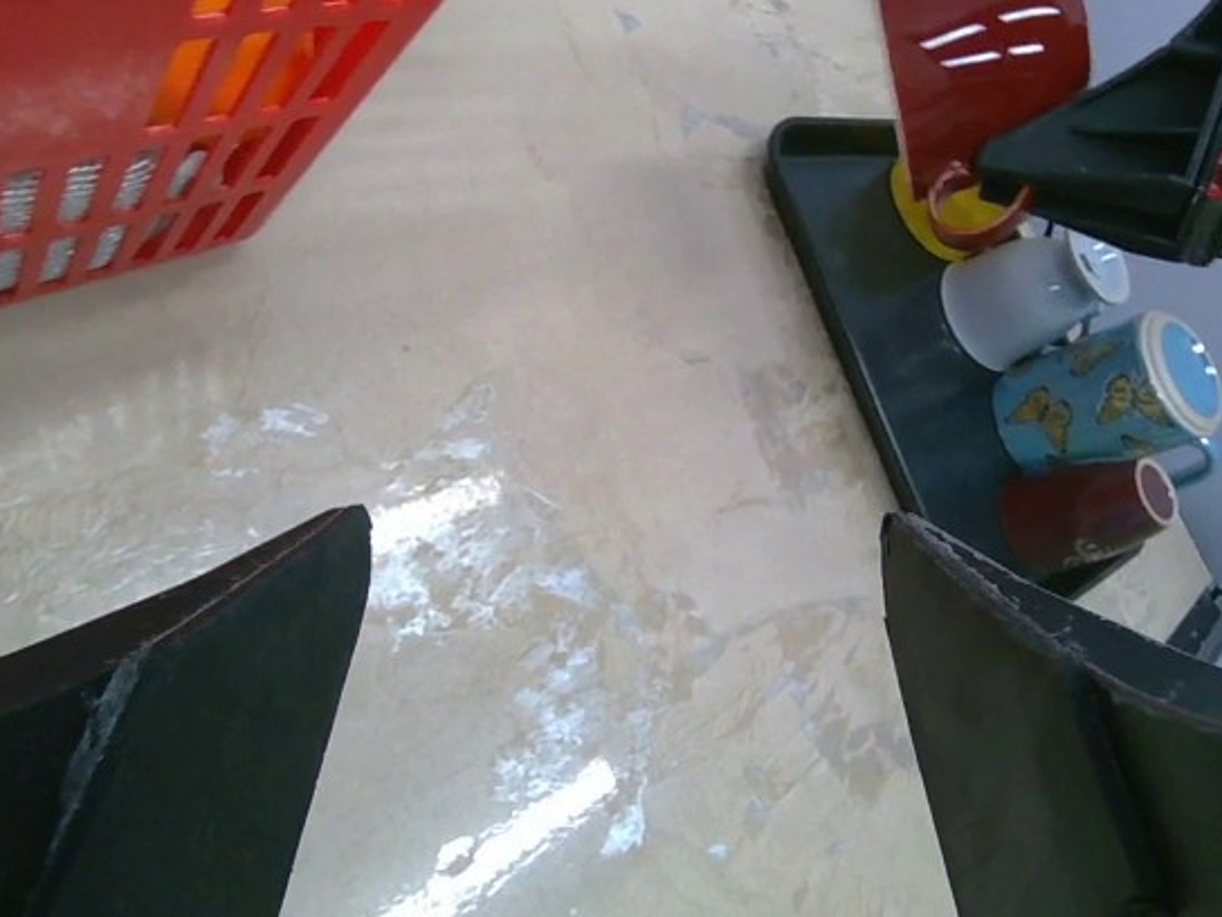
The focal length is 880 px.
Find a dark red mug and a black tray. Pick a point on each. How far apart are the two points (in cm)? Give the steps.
Dark red mug: at (1083, 513), depth ≈ 53.0 cm
Black tray: at (922, 394), depth ≈ 56.6 cm
Difference in the image plane ≈ 11.4 cm
Depth difference = 56.6 - 53.0 = 3.6 cm
Total distance = √(difference in the image plane² + depth difference²) = √(11.4² + 3.6²) = 12.0 cm
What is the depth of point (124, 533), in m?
0.293
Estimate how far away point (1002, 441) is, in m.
0.597
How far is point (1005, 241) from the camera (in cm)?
61.4
